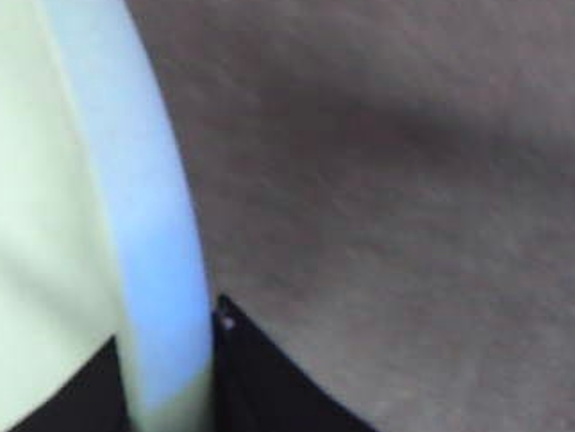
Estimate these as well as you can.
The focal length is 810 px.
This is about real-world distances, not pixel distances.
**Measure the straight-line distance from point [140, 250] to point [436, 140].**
The distance is about 20.5cm.

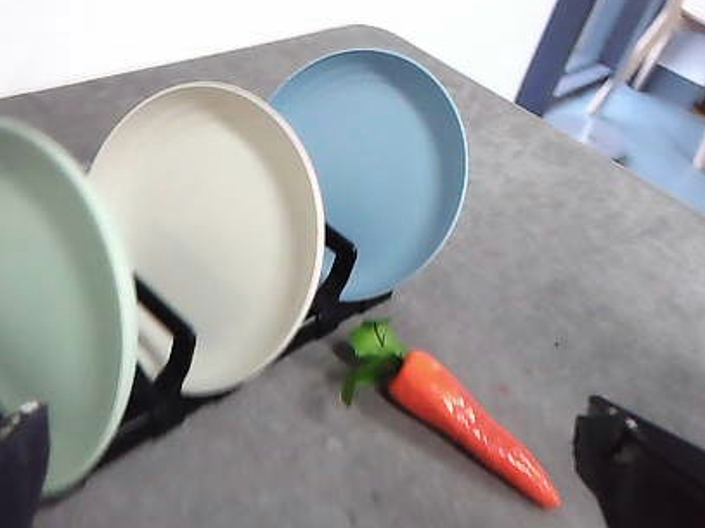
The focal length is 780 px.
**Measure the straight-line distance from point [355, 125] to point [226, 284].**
The distance is about 19.3cm.

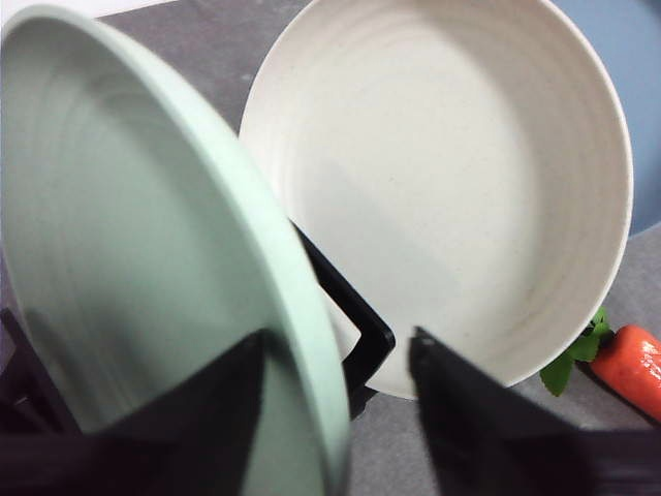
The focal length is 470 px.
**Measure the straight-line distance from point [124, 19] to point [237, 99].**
The distance is about 15.6cm.

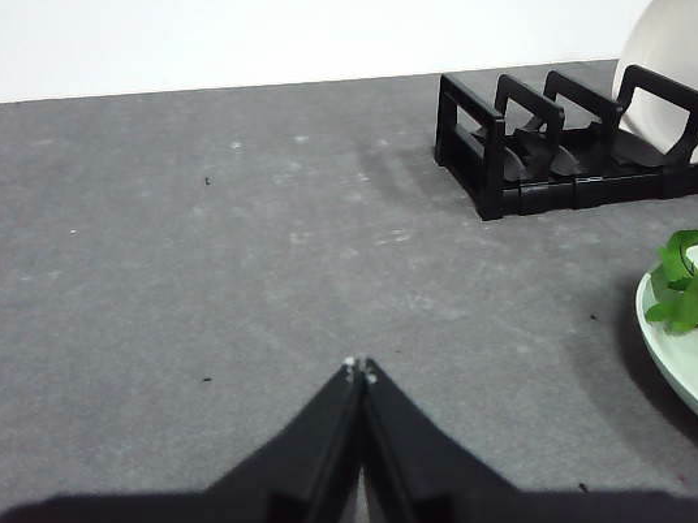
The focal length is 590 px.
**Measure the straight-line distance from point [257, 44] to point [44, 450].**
The distance is about 58.1cm.

